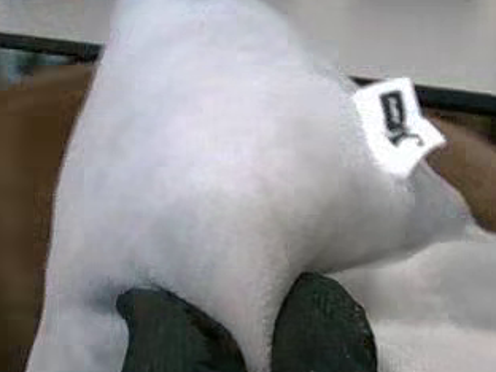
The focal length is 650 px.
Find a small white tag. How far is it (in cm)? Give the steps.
Position in the image: (399, 132)
Opposite edges: (372, 85), (418, 163)
Apparent span = √((418 - 372)² + (163 - 85)²) = 91 px
Real span ≈ 1.7 cm
Depth = focal length · real span / apparent span = 650 · 1.7 / 91 = 12.1 cm
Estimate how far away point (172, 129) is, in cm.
10.4
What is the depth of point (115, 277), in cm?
10.1
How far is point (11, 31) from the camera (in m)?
0.86
